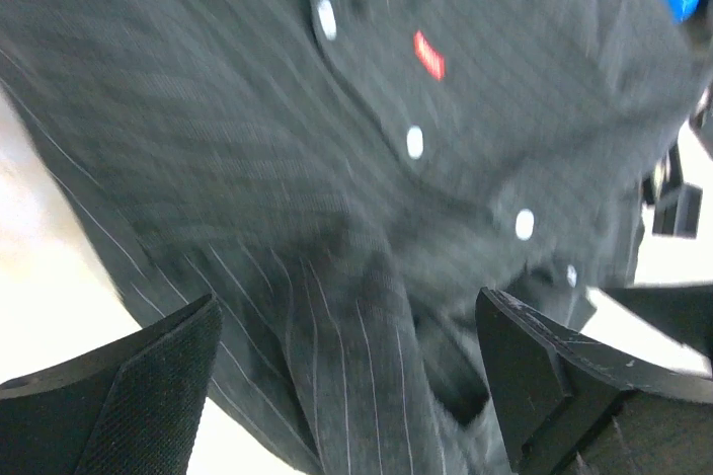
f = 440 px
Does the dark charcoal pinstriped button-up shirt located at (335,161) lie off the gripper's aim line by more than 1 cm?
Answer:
Yes
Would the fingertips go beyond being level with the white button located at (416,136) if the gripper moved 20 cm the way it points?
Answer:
Yes
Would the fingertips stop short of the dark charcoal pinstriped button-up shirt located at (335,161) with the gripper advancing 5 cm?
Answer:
Yes
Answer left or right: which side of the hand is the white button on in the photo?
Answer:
Right
